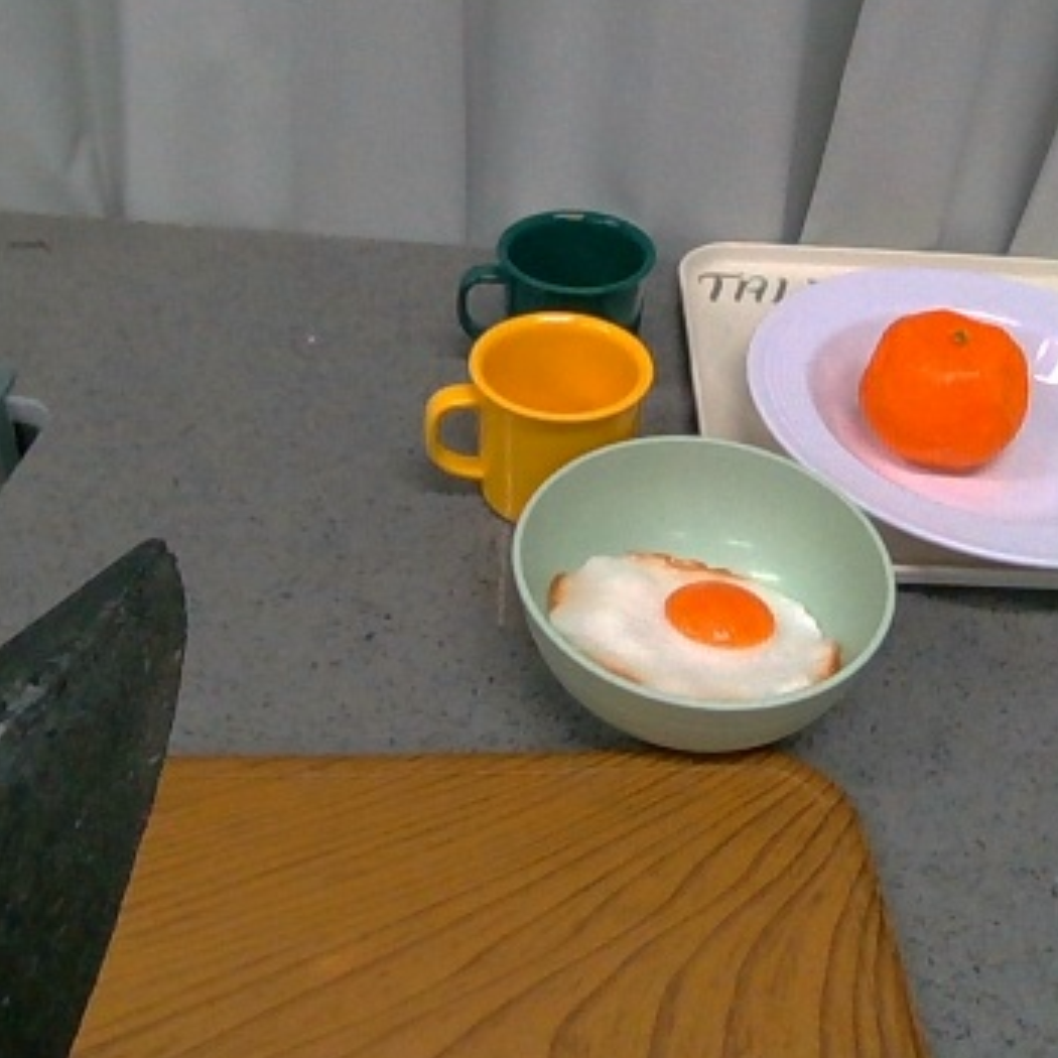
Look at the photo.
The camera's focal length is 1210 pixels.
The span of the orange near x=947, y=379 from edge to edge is 7 centimetres.
